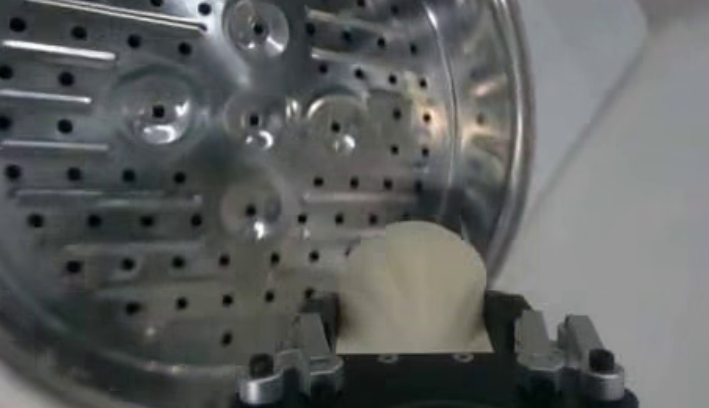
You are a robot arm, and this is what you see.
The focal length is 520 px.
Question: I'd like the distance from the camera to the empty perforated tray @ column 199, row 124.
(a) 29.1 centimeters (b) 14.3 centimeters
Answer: a

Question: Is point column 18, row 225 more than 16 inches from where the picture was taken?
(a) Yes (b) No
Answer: b

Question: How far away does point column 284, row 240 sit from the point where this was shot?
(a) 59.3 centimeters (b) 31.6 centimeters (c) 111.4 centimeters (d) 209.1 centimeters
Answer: b

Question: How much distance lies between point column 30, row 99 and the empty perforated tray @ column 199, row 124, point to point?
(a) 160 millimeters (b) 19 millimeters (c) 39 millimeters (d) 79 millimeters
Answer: d

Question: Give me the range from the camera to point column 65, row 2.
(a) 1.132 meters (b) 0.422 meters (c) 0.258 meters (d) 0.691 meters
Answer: c

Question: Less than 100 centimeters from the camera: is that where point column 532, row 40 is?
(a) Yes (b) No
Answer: a

